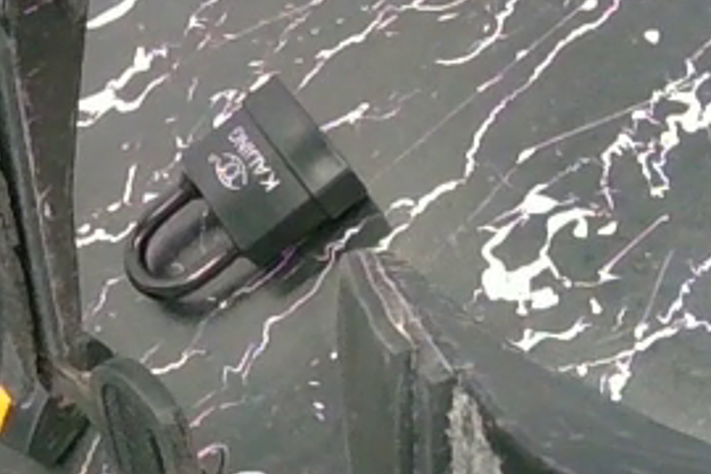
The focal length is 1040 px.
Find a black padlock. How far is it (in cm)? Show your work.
Pixel: (277, 183)
Opposite edges: (133, 280), (321, 136)
Size in the image = sqrt((321 - 133)^2 + (280 - 136)^2) = 237 px
Physical size: about 8.7 cm
Distance from the camera = focal length * physical size / size in the image = 1040 * 8.7 / 237 = 38.2 cm
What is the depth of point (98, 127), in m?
0.441
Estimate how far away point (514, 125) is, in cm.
36.1
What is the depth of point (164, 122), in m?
0.428
